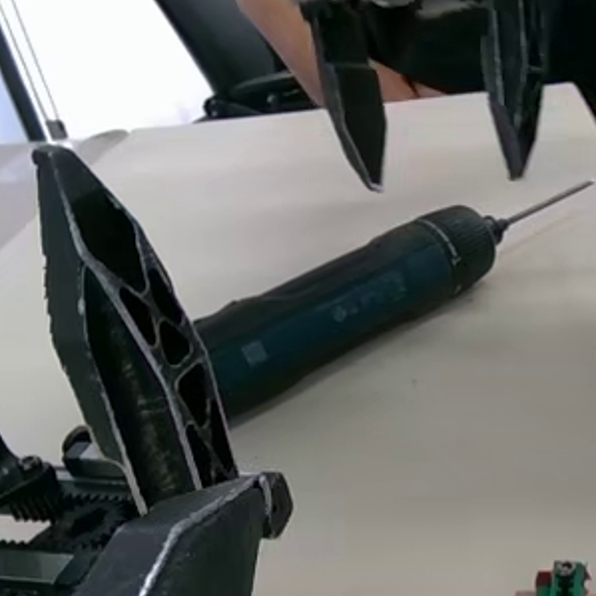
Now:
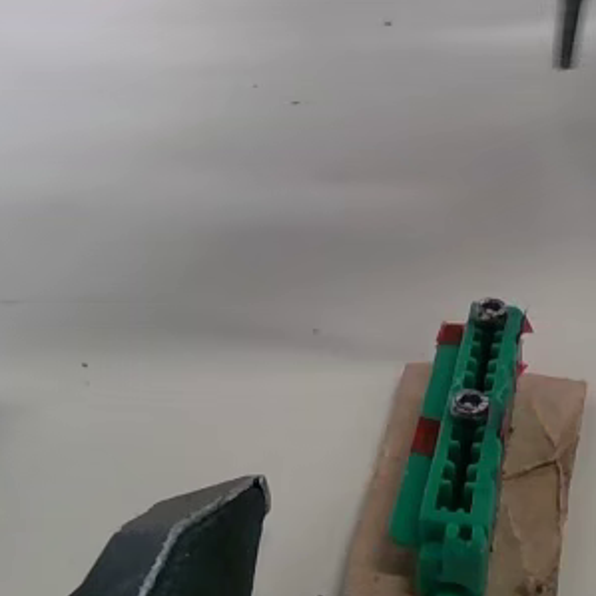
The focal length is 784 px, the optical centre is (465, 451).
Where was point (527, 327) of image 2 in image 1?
[587, 576]
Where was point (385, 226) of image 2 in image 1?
[491, 488]
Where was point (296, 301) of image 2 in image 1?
[442, 550]
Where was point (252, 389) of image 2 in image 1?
out of view
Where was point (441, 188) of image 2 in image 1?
[524, 455]
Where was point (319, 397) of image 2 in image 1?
out of view
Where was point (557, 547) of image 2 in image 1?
out of view
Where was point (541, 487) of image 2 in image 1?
out of view
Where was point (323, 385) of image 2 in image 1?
out of view
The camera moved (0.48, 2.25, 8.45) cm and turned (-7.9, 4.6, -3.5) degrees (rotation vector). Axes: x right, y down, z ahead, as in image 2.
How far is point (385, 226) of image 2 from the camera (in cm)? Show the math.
Same point in image 1: (491, 488)
Lens distortion: small
With the camera's turn undone = (491, 488) rotated by (7.9, -4.6, 3.5) degrees = (429, 379)
Disparity in y = 379 - 226 = 153 px
Pixels from centre = 379 - 451 = -72 px
Depth = (focal length × move down - pixels from centre × move ahead) / disparity = (784 × 2.25 - (-72) × 8.45) / 153 = (1764 - (-608.4)) / 153 = 2372.4 / 153 = 15.5 cm
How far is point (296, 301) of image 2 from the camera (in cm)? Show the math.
Same point in image 1: (442, 550)
Lens distortion: small
With the camera's turn undone = (442, 550) rotated by (7.9, -4.6, 3.5) degrees = (376, 438)
Disparity in y = 438 - 301 = 137 px
Pixels from centre = 438 - 451 = -13 px
Depth = (focal length × move down - pixels from centre × move ahead) / disparity = (784 × 2.25 - (-13) × 8.45) / 137 = (1764 - (-109.85)) / 137 = 1873.85 / 137 = 13.7 cm
